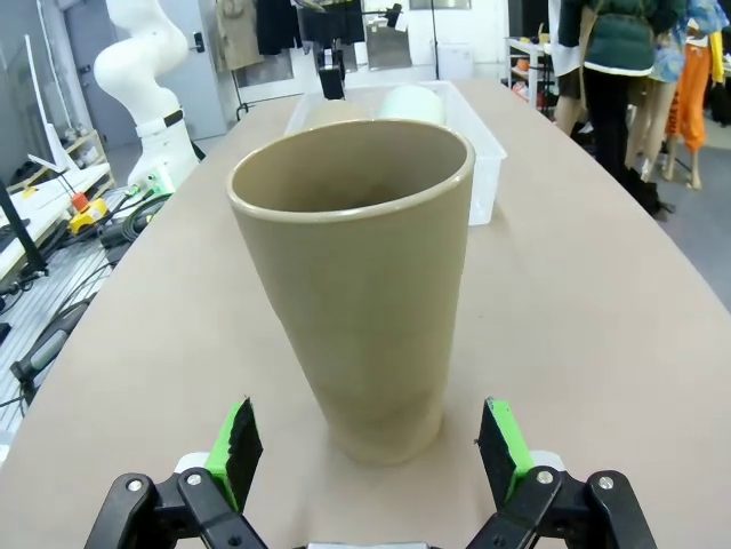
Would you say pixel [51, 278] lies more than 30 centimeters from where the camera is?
yes
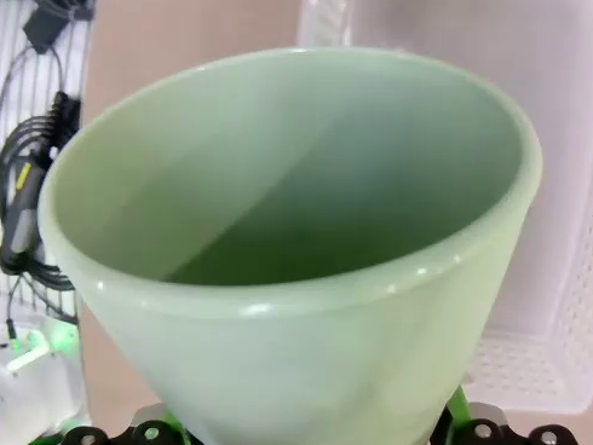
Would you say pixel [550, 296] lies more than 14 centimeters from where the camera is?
yes
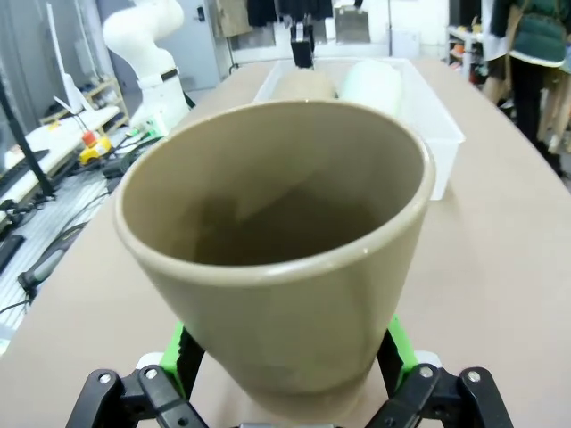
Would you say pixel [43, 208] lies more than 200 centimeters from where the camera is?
no
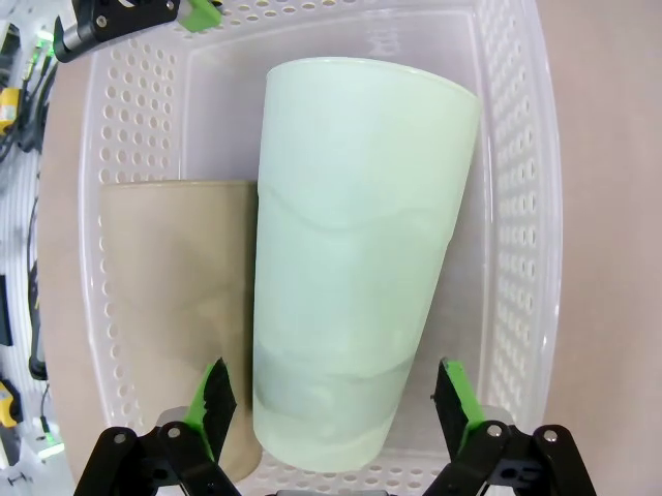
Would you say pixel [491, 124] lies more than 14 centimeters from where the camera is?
yes
